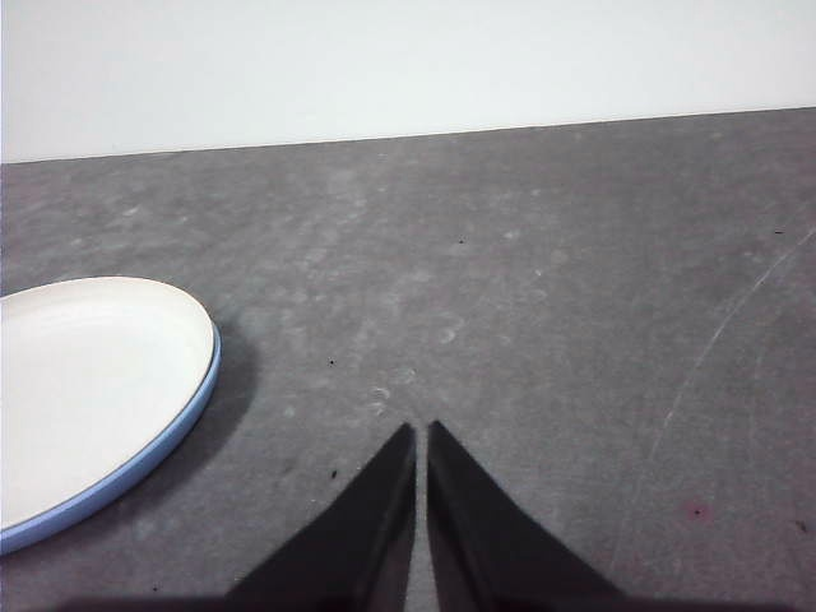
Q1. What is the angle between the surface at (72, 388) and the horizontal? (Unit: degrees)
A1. 1

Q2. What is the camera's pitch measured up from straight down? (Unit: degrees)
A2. 58

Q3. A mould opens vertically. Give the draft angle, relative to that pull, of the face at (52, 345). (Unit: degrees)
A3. 67

